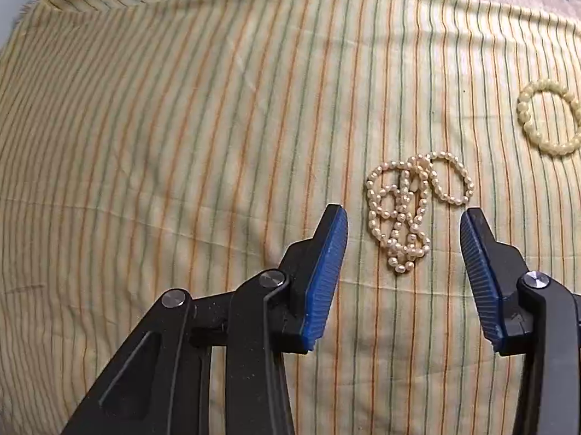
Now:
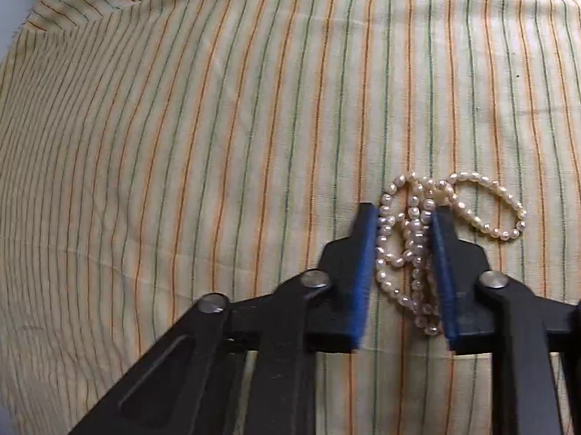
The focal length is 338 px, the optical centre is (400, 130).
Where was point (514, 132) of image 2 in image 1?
[459, 131]
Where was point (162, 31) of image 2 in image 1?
[188, 28]
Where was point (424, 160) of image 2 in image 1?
[394, 144]
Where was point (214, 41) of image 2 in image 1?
[237, 43]
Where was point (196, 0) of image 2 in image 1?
[219, 7]
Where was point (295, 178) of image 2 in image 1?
[301, 151]
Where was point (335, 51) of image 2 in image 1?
[333, 62]
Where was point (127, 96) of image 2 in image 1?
[155, 78]
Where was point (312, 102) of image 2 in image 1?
[315, 97]
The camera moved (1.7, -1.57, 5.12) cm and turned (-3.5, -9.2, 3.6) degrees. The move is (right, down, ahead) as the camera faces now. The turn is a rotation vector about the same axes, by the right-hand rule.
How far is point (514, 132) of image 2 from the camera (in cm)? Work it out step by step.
Match in image 1: (459, 131)
Lens distortion: small
Corrected for the turn = (459, 131) rotated by (3.5, 9.2, -3.6) degrees = (516, 104)
Parallax in y = 104 - 132 = -28 px
Pixels from centre = 104 - 130 = -26 px
Depth = (focal length * move down - pixels from centre * move ahead) / parallax = (338 * (-1.57) - (-26) * 5.12) / (-28) = (-530.66 - (-133.12)) / (-28) = -397.54 / (-28) = 14.2 cm
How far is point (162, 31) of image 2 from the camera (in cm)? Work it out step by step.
Match in image 1: (188, 28)
Lens distortion: too large to triangulate
Estimated depth ~ 14.0 cm
